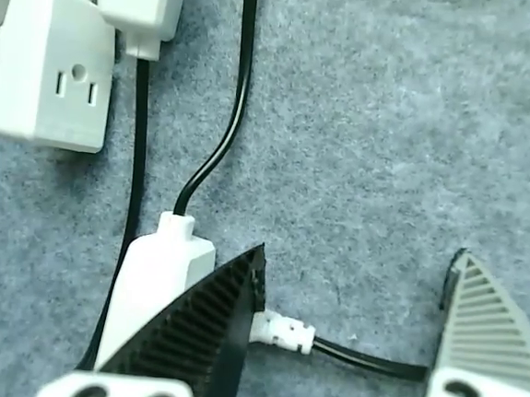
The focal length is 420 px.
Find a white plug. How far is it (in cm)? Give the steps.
Position in the image: (143, 6)
Endpoints: (106, 19), (178, 19)
Span in pixels = 178 - 106 = 72 px
Real span ≈ 2.2 cm
Depth = focal length * real span / span in pixels = 420 * 2.2 / 72 = 12.8 cm
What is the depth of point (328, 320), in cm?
13.1
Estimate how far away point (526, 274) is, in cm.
11.7
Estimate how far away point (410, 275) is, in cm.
12.5
